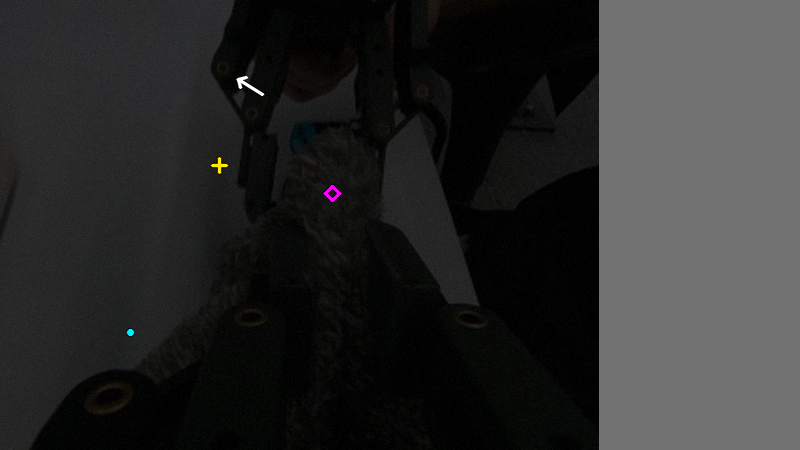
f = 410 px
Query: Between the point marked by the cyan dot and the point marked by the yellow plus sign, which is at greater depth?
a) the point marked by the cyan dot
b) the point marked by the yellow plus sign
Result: b) the point marked by the yellow plus sign
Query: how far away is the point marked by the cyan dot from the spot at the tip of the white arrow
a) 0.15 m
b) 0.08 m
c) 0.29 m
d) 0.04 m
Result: a) 0.15 m
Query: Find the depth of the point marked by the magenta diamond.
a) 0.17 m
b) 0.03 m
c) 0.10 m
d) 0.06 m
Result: c) 0.10 m
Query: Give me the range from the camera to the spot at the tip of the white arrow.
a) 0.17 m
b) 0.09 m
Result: a) 0.17 m
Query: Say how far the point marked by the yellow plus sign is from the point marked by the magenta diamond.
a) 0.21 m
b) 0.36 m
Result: a) 0.21 m
